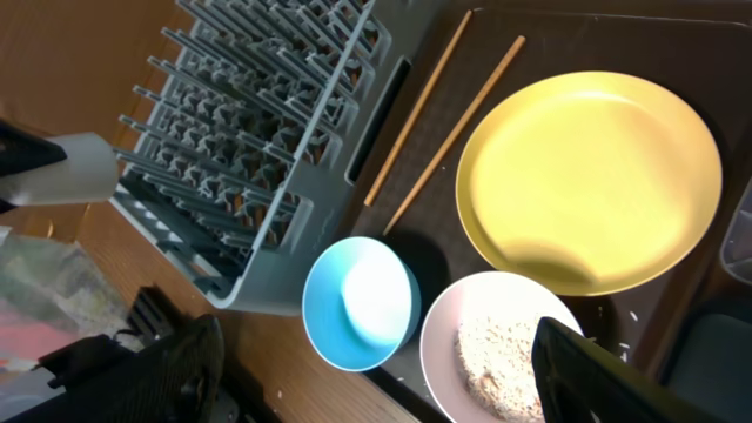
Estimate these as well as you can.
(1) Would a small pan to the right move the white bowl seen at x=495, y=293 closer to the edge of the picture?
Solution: no
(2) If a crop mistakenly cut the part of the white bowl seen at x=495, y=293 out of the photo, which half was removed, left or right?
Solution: right
